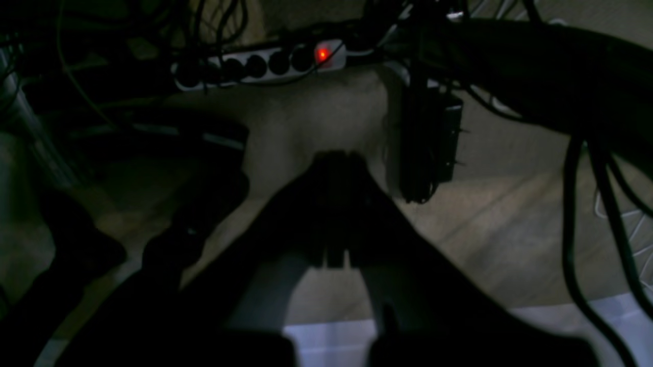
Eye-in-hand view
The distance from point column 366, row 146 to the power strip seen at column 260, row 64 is 30 centimetres.
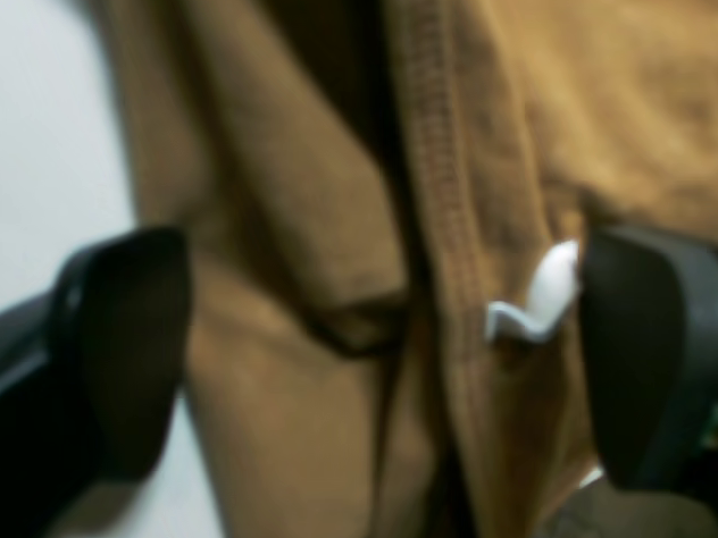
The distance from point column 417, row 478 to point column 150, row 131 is 9 centimetres.
